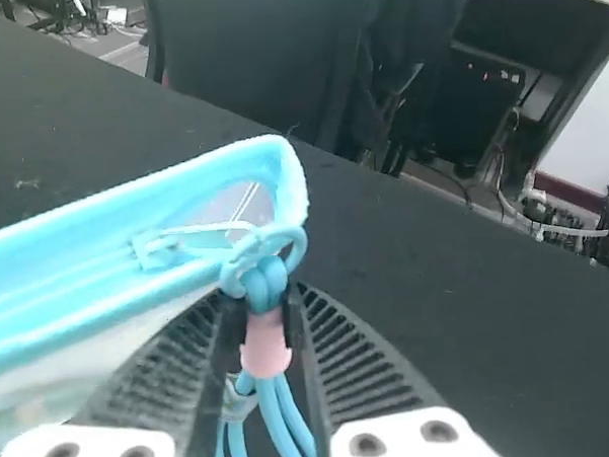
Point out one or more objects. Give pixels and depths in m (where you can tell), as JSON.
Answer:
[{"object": "blue cord", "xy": [264, 274]}, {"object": "pink bead", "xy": [262, 358], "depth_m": 0.131}]

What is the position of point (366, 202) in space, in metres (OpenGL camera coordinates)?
(0.054, 0.023, -0.401)

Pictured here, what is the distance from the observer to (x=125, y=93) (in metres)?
0.461

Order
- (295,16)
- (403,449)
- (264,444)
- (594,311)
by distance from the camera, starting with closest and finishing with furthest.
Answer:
(403,449), (264,444), (594,311), (295,16)

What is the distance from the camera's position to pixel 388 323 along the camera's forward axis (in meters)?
0.322

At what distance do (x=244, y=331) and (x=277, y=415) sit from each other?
33 mm

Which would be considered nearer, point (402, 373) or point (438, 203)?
point (402, 373)

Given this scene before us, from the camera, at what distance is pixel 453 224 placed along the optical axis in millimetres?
400

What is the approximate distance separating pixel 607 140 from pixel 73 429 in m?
1.569

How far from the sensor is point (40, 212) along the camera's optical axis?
0.343 m

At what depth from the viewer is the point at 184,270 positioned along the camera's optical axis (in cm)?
12.4

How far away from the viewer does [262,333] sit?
0.128 m

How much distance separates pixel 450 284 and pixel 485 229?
7.9 centimetres

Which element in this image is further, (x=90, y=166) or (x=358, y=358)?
(x=90, y=166)

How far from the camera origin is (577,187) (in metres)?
1.401

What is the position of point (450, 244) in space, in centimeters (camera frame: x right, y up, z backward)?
(12.2, -1.4, -38.3)

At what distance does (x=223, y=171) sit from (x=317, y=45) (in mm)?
563

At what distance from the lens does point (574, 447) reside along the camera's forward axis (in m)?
0.284
